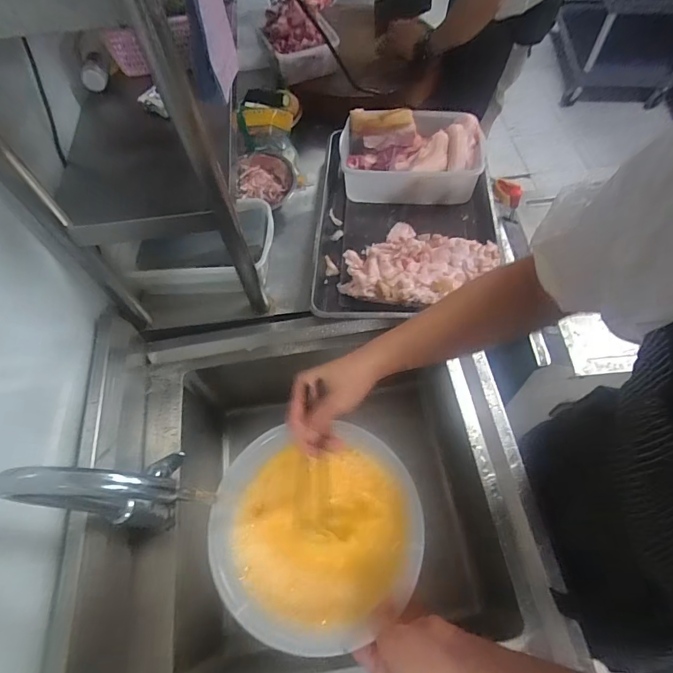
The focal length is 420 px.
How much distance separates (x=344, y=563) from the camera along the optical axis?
1.753ft

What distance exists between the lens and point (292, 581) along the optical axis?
0.536 metres

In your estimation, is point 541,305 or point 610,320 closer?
point 610,320

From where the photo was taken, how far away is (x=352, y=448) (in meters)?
0.621

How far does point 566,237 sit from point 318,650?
521 millimetres

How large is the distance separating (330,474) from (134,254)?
57.5cm

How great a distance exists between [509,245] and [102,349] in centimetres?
92.3

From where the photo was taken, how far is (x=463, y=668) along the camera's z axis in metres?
0.407

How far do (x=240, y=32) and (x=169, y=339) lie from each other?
40.31 inches

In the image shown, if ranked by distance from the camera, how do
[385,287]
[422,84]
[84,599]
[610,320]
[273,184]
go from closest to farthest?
[610,320] → [84,599] → [385,287] → [273,184] → [422,84]

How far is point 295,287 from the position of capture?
0.959 metres

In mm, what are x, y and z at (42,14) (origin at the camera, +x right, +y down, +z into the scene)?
(-284, -311, 409)

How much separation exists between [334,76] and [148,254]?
736mm

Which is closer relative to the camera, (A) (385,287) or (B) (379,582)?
(B) (379,582)

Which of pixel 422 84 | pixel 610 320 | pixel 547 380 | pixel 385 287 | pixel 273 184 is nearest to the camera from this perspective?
pixel 610 320

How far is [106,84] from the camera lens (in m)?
0.822

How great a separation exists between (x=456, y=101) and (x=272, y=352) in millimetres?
1006

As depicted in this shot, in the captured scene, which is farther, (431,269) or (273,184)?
(273,184)

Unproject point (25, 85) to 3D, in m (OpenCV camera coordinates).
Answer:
(-0.495, -0.400, 0.673)

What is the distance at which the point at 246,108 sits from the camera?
1.112 m

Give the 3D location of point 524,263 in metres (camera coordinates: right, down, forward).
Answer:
(0.227, -0.088, 0.510)

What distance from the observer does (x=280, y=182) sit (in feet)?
3.581

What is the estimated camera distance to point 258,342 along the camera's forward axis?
864 mm
